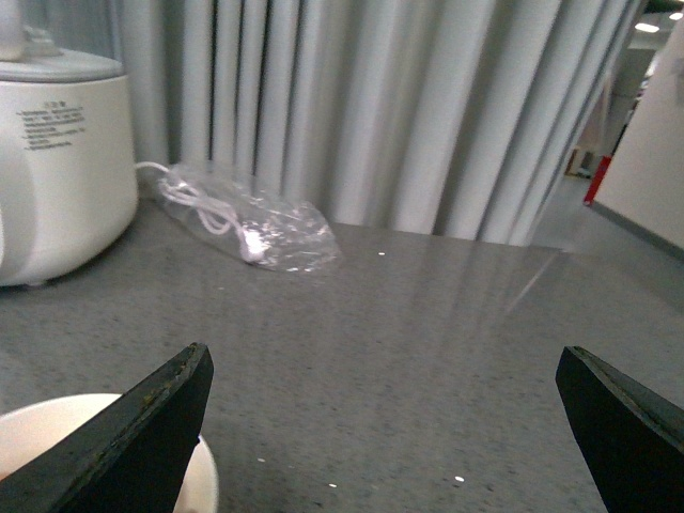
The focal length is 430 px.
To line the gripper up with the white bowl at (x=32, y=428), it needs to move 15.1 centimetres to the left.
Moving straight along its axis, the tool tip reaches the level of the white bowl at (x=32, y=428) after 5.3 centimetres.
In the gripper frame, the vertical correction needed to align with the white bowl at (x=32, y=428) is 9.4 centimetres down.
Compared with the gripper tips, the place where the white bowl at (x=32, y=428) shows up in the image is lower.
